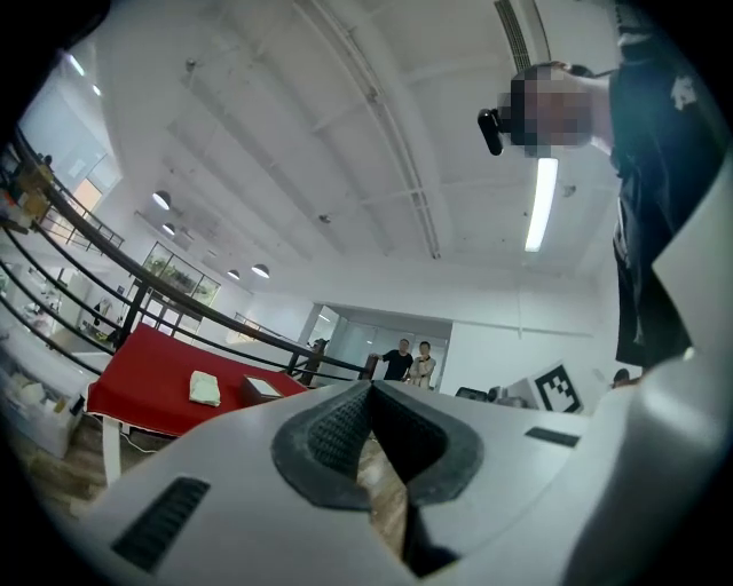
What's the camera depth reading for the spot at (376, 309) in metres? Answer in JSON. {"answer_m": 3.47}
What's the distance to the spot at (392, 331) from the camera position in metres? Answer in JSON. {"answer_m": 5.22}
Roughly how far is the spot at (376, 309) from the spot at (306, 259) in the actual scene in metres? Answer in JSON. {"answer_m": 3.38}
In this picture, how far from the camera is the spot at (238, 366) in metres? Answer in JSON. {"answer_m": 1.01}
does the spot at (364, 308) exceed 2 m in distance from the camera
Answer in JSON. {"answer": true}
